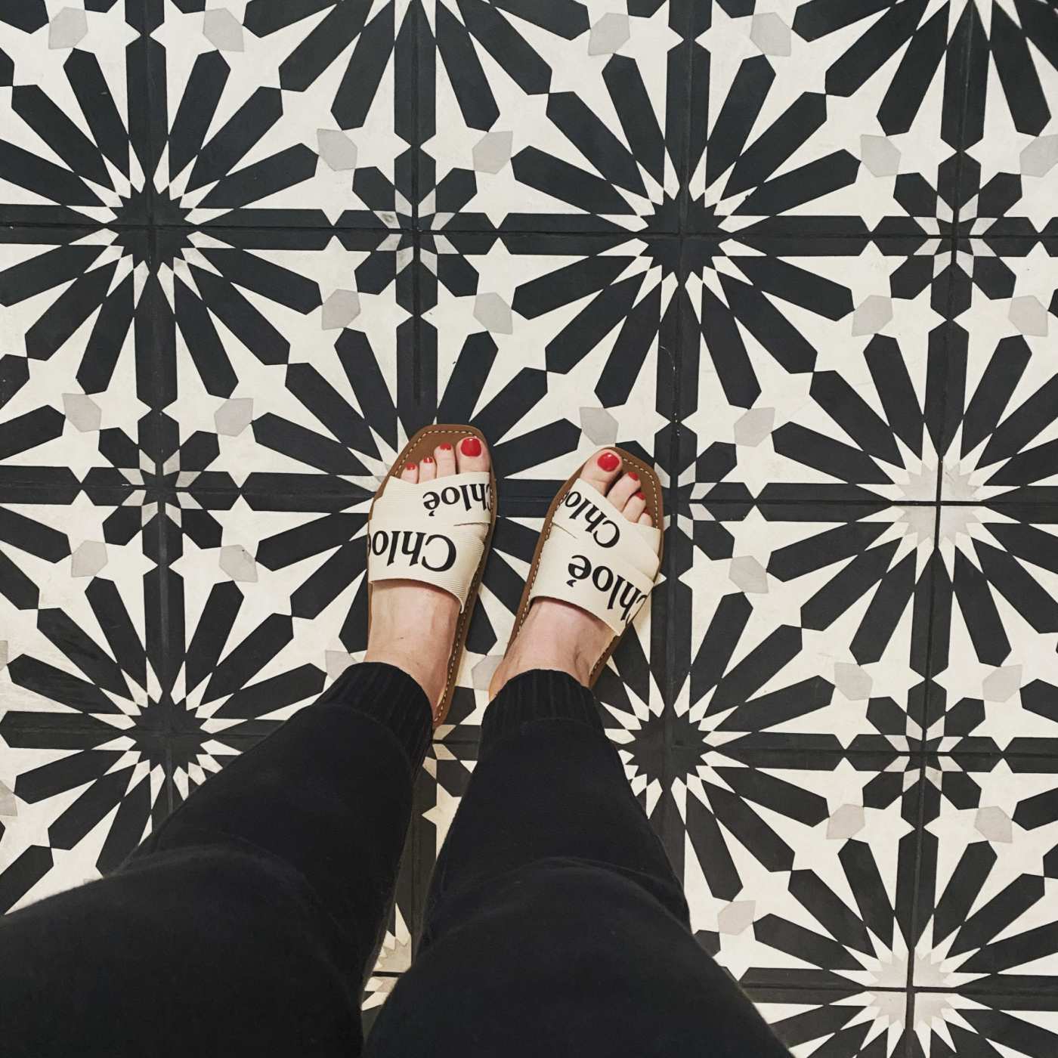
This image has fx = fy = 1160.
How far is the ankle cuff of pant leg at (x=539, y=703) from me, looking through this camera, in cm? Round it. Leave out the unit.
82
More than 150 centimetres between the camera and the cream sandal at (x=433, y=533)? (yes/no)
No.
What's the length of the vector from the brown leather sole at (x=462, y=624) to pixel (x=898, y=751), in cm? Round it. Leave out the unit.
36
Distance of the brown leather sole at (x=462, y=624) from the lens, in cm? Round it. Leave out the unit.
91
How far does the camera sit from the sandal strap at (x=597, y=558), in cm? Round it. Leave out the unit.
89
What's the camera depth reading for pixel (x=137, y=112), in cm? Round it. Leave out the unit.
87
